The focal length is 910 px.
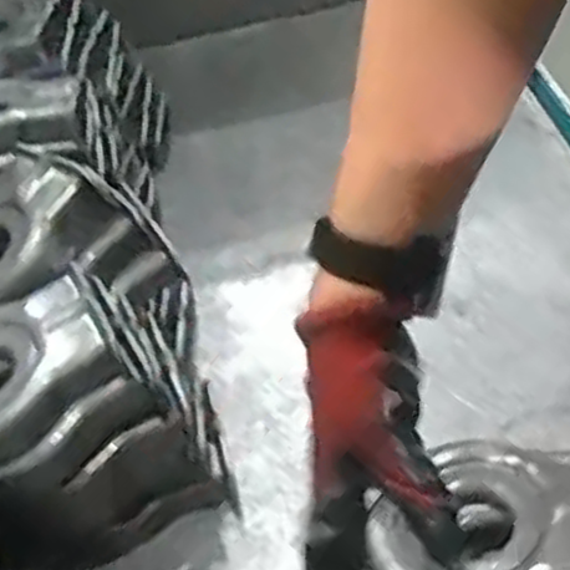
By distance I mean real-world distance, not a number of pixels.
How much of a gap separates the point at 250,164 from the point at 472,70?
0.434 m

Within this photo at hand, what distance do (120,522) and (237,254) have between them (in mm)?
244

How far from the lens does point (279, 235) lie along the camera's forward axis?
744 mm

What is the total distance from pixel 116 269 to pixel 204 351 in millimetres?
111

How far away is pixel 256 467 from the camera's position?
61.7 cm

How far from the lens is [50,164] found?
0.604 metres

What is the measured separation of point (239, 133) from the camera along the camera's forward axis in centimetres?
84.7

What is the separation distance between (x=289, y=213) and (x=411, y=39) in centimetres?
37.0

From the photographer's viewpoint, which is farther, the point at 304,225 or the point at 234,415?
the point at 304,225

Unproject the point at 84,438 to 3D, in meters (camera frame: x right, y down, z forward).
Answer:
(-0.111, 0.085, 0.515)

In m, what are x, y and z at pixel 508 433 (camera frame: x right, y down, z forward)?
(0.148, 0.098, 0.594)

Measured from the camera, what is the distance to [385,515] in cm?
43.3

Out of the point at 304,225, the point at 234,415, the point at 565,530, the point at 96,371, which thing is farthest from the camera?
the point at 304,225

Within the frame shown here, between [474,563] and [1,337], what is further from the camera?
[1,337]

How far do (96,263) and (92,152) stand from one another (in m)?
0.120

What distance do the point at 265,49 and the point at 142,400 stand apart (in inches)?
20.03

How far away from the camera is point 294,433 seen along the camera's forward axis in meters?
0.623

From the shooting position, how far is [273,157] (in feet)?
2.688

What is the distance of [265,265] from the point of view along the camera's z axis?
28.53 inches

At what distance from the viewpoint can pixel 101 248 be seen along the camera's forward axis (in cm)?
59.2

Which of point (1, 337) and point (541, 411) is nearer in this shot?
point (1, 337)

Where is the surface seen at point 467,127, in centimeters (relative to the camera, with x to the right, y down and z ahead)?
(8.3, -7.2, 41.0)

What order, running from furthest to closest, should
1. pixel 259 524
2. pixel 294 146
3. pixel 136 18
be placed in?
1. pixel 136 18
2. pixel 294 146
3. pixel 259 524
